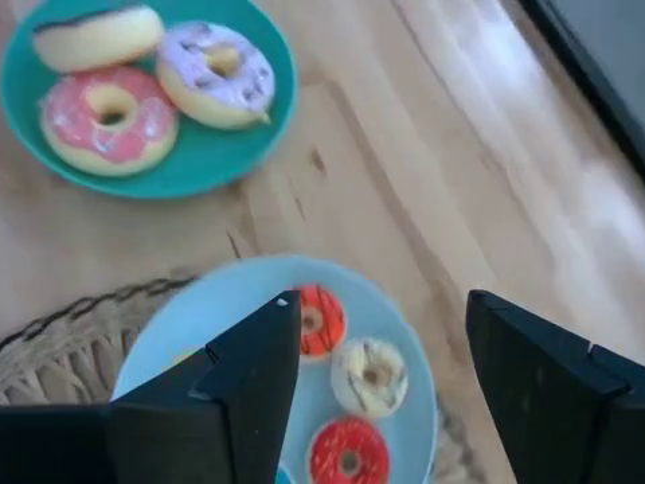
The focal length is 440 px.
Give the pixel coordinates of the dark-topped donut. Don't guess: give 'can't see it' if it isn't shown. (x=96, y=32)
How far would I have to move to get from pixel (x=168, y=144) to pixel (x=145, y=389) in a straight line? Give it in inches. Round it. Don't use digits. eleven inches
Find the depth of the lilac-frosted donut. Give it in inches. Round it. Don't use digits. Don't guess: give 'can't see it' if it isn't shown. twelve inches
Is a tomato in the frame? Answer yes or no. no
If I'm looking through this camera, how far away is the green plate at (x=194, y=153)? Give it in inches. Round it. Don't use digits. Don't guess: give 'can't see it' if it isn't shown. thirteen inches
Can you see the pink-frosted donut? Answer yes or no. yes
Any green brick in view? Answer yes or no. no
